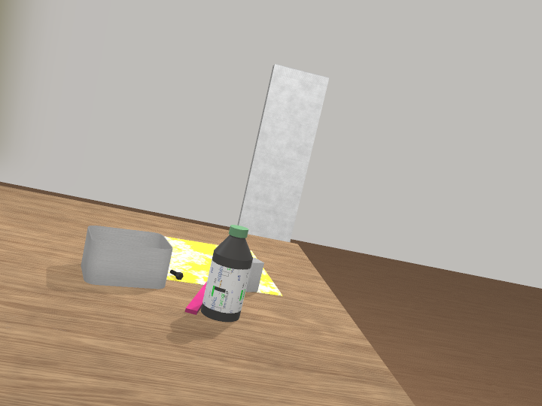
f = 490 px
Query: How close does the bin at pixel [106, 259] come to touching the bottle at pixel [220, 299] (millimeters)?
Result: 90
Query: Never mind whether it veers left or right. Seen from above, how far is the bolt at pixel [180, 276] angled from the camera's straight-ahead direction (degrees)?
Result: 51
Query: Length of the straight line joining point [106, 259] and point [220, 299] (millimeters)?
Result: 200
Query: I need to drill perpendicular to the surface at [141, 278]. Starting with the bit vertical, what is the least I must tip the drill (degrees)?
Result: 90
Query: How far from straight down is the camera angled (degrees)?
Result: 82
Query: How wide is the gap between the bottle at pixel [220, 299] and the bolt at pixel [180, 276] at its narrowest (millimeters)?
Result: 117
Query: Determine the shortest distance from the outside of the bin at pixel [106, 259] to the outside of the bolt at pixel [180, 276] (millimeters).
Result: 22
